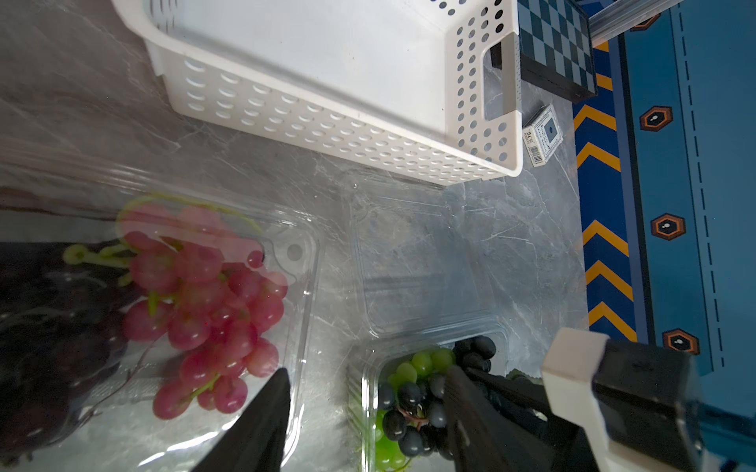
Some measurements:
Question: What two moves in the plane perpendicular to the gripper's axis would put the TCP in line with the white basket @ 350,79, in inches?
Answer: Left: 0.7 inches, up: 3.8 inches.

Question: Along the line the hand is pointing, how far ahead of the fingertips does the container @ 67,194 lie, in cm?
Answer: Approx. 7.7 centimetres.

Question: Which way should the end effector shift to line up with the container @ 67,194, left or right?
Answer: Left.

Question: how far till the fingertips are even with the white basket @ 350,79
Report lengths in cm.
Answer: Approx. 22.3 centimetres.

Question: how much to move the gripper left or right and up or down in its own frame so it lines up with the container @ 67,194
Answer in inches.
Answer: Left: 6.6 inches, up: 1.6 inches.

